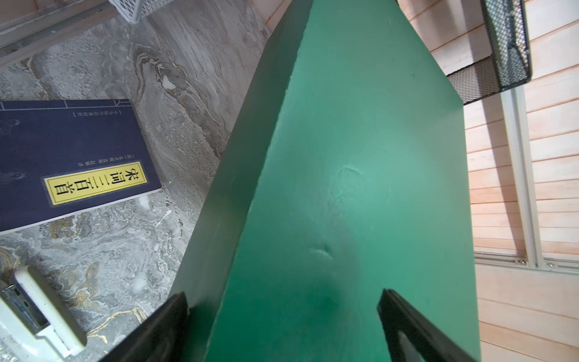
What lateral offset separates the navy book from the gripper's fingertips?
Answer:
Approximately 25.2 centimeters left.
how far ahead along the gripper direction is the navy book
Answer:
That'd be 16.9 centimeters.
